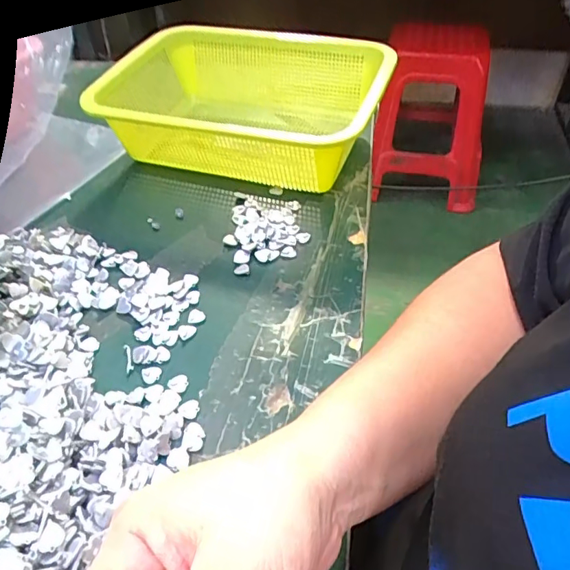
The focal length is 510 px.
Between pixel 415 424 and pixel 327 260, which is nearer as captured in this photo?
pixel 415 424

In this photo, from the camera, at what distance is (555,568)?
0.144 metres

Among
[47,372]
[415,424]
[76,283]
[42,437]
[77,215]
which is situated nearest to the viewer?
[415,424]

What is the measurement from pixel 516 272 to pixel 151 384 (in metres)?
0.227

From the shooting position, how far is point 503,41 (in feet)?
5.800

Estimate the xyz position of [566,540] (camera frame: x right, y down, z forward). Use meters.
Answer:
(0.080, 0.072, 0.144)

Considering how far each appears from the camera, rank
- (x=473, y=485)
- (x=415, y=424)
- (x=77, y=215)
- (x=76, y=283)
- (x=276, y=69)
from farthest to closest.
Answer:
(x=276, y=69), (x=77, y=215), (x=76, y=283), (x=415, y=424), (x=473, y=485)

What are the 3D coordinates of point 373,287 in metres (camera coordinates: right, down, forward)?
(0.247, 0.007, 1.413)

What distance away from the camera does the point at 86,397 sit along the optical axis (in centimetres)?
30.7

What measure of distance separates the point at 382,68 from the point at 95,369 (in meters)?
0.389

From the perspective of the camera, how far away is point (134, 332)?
1.158ft

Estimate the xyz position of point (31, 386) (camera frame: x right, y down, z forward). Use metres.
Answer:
(-0.147, 0.059, 0.294)

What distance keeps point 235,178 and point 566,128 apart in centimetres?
212.5

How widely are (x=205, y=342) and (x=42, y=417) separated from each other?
0.361 ft

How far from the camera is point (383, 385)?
0.237 metres

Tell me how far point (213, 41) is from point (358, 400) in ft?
1.465

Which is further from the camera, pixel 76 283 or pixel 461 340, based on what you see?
pixel 76 283

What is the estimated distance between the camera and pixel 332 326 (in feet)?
1.155

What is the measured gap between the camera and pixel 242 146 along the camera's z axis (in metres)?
0.421

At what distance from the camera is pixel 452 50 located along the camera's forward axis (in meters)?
1.332

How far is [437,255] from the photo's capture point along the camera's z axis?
62.57 inches

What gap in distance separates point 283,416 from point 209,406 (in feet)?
0.154

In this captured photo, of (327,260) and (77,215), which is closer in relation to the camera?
(327,260)
